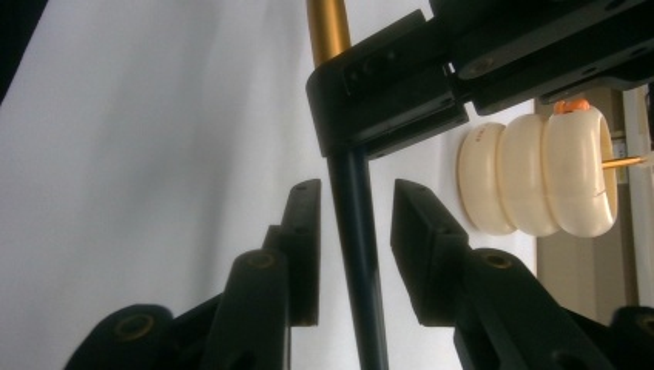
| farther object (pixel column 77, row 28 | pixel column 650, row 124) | pixel column 650, row 124 |
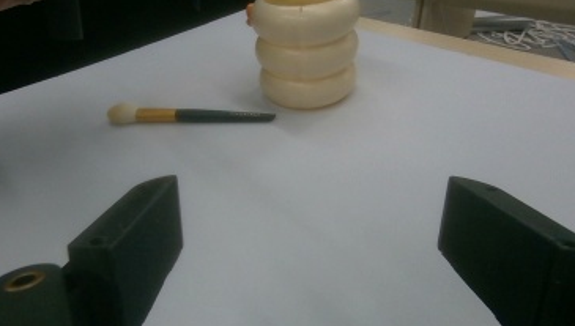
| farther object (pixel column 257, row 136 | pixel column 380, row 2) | pixel column 380, row 2 |
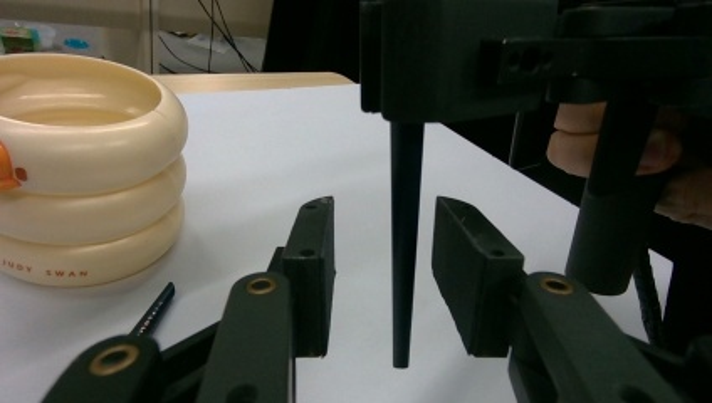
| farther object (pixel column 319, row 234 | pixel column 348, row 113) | pixel column 348, row 113 |
